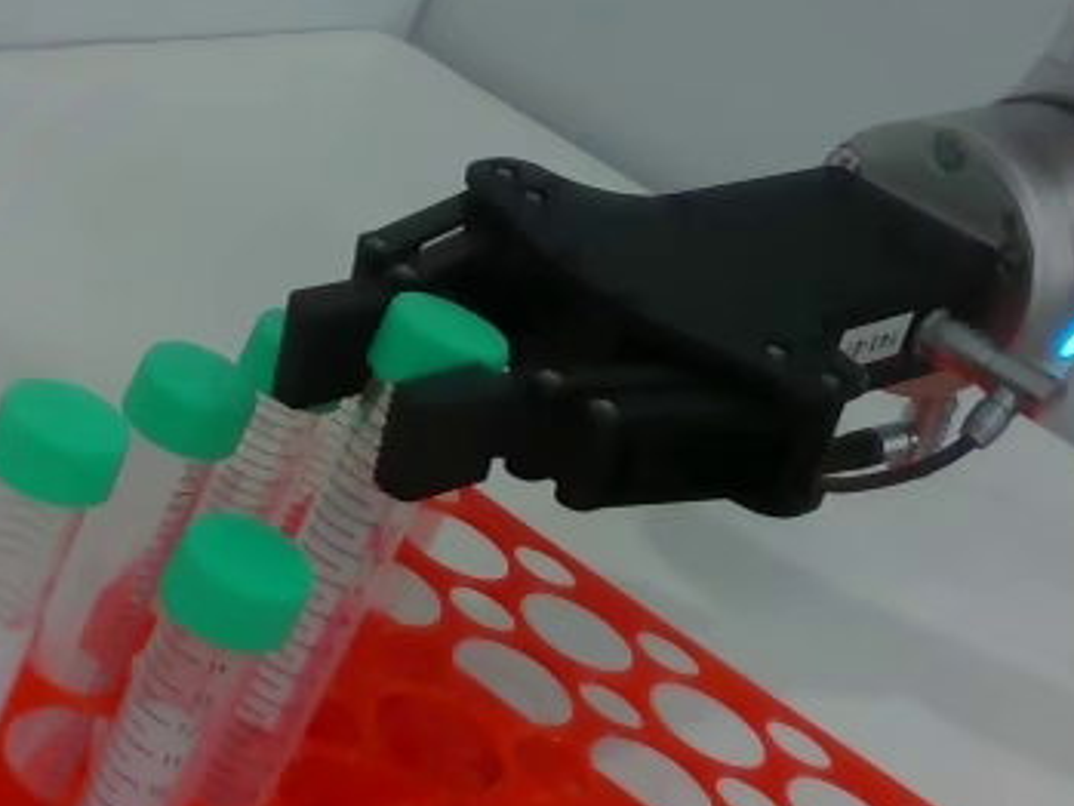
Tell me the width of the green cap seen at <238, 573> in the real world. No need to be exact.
2 cm
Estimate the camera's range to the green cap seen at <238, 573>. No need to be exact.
27 cm
